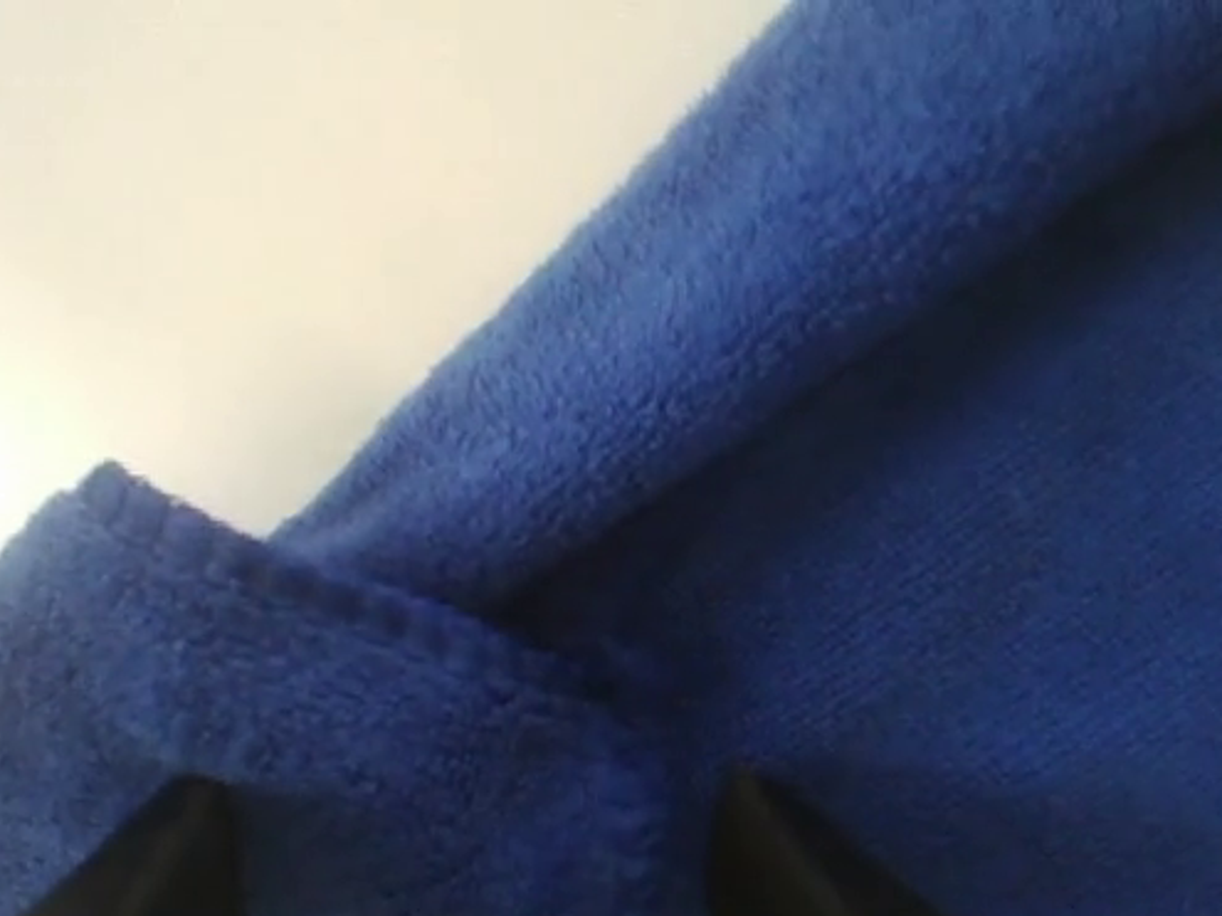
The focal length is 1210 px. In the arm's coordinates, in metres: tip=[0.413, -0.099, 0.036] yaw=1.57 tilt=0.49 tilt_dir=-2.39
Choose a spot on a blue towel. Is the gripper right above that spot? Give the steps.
Blue towel: pixel (835, 480)
Going straight down, the gripper lands at: (471, 861)
Error right in the picture ≈ 0.033 m
Error up in the picture ≈ 0.038 m
Picture right, in the arm's axes = (cos(yaw), sin(yaw)) = (cos(1.57), sin(1.57)) = (0.001, 1.000)
Picture up, in the arm's axes = (-sin(yaw), cos(yaw)) = (-1.000, 0.001)
Move = error right × picture right + error up × picture up = 0.033 × (0.001, 1.000) + 0.038 × (-1.000, 0.001) = (-0.038, 0.033) m
Goal = tip + move = (0.413, -0.099) + (-0.038, 0.033) = (0.375, -0.066) m
Length of the move = √((-0.038)² + 0.033²) = 0.050 m
Lined up (within 0.02 m)? 0.050 ≥ 0.02, so no
